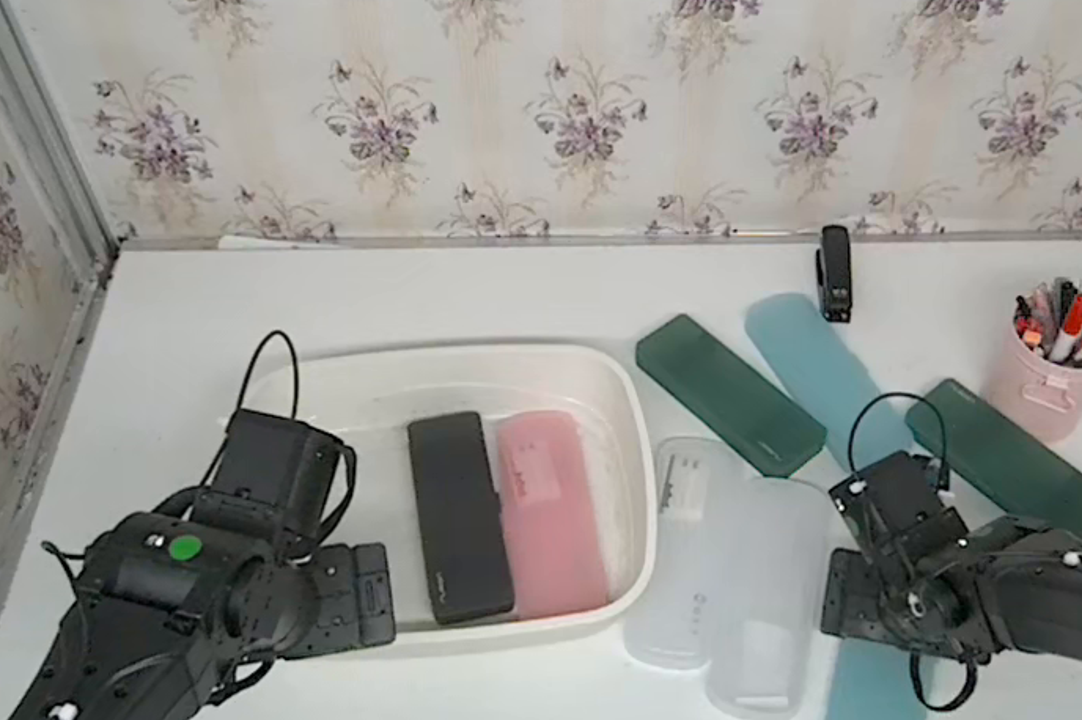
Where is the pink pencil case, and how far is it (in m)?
(554, 535), 1.004 m
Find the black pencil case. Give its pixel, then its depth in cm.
(466, 558), 96.4 cm
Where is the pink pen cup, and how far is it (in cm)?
(1062, 337), 101.6 cm
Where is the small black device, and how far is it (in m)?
(835, 264), 1.169 m
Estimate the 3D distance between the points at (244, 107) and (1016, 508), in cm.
82.9
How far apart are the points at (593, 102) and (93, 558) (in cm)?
73.6
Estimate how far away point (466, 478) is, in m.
1.02
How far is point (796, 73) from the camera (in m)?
1.13
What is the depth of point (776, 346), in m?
1.15
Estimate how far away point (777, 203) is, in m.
1.24
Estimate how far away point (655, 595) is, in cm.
89.1
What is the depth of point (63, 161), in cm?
115.0
